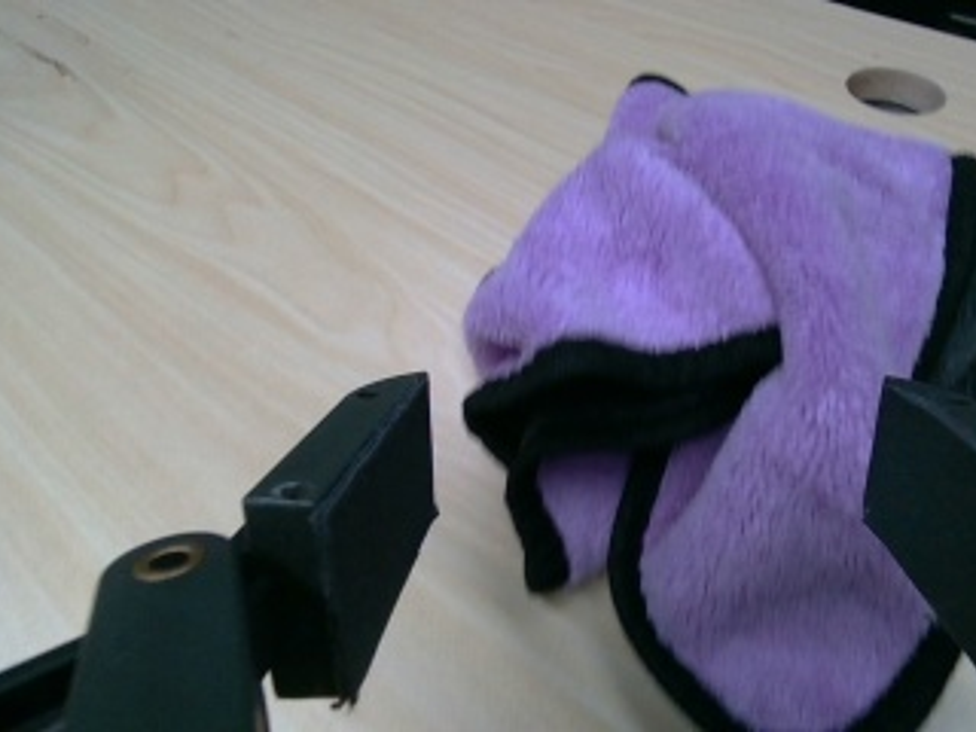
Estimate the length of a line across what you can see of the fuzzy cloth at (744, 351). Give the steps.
Real span: about 14.4 cm
Endpoints: (662, 682), (805, 111)
Span in the image = sqrt((805 - 662)^2 + (682 - 111)^2) = 589 px
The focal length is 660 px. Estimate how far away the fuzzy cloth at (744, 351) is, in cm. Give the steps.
Distance from the camera = focal length * real span / span in the image = 660 * 14.4 / 589 = 16.1 cm
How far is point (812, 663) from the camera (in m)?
0.137
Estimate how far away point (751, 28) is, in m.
0.384
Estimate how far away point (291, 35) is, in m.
0.378
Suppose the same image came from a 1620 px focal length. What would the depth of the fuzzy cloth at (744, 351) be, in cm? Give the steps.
Distance from the camera = focal length * real span / span in the image = 1620 * 14.4 / 589 = 39.6 cm
